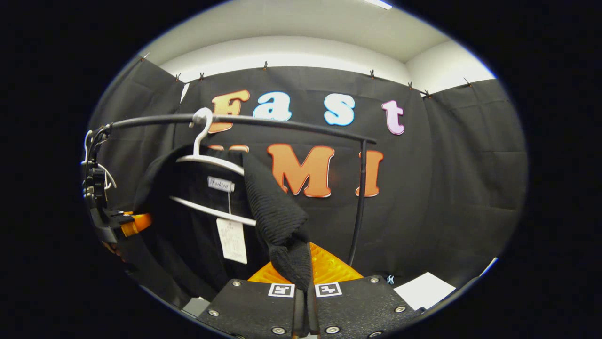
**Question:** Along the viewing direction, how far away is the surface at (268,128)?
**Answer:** 85.4 cm

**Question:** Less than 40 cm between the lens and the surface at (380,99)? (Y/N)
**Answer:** N

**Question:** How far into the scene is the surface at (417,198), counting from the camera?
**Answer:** 89.3 cm

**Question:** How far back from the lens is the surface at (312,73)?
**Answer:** 85.5 cm

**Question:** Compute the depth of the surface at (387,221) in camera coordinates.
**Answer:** 89.9 cm

